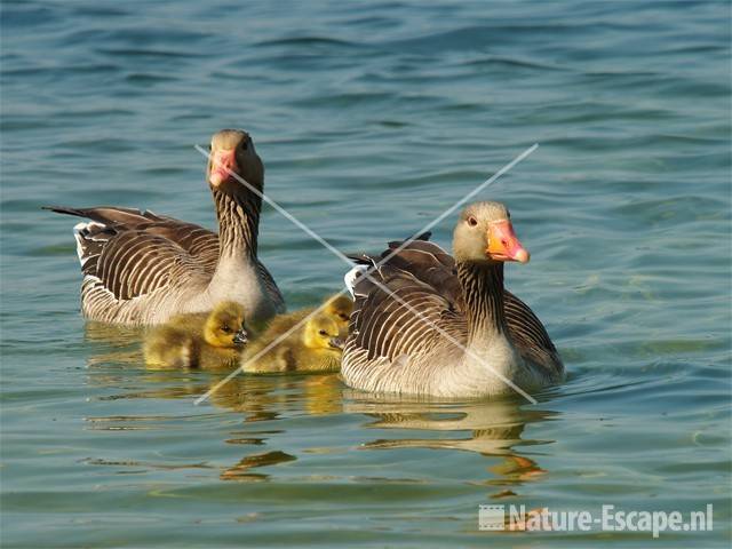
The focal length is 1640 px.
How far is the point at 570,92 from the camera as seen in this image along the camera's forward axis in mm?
22641

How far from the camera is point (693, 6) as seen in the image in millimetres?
28562

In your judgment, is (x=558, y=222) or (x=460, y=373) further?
(x=558, y=222)

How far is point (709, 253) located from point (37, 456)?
292 inches

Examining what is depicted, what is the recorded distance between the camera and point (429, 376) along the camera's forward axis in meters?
11.0

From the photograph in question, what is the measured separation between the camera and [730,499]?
8.67 metres

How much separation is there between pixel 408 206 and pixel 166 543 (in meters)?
9.33

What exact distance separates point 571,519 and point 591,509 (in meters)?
0.20

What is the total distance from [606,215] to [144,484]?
8.43 m

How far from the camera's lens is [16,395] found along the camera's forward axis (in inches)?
442

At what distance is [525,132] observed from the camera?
20.6m

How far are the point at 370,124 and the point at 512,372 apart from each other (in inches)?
432

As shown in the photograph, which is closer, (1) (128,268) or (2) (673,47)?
(1) (128,268)

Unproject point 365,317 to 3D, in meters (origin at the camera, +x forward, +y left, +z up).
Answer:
(11.91, 0.00, -0.31)

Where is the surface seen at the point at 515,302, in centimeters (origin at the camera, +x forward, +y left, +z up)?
(1177, -107, -20)

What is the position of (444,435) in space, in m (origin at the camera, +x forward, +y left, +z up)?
(10.00, -0.48, -0.98)

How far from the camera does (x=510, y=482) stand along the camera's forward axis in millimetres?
9031

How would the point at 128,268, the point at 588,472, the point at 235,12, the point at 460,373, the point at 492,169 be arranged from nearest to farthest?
the point at 588,472
the point at 460,373
the point at 128,268
the point at 492,169
the point at 235,12

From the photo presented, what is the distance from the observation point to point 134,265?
14242 millimetres

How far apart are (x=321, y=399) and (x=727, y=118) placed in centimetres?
1093

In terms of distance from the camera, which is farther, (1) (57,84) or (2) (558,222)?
(1) (57,84)

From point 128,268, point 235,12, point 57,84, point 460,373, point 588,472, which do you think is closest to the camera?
point 588,472

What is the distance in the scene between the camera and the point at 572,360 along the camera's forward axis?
12.1 metres
